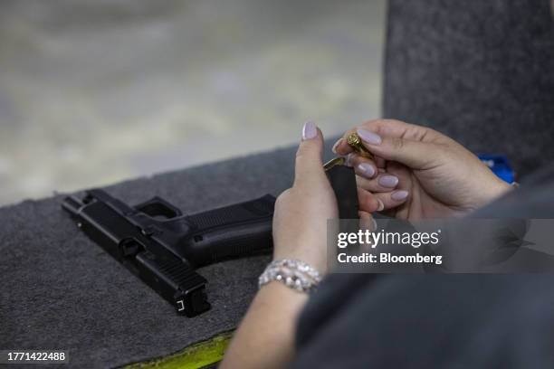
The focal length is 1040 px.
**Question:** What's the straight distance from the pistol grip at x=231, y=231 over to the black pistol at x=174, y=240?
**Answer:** 5.5 centimeters

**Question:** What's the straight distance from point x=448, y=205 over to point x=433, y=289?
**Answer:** 36.0 centimeters

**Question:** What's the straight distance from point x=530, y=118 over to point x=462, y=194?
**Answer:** 41.3 centimeters

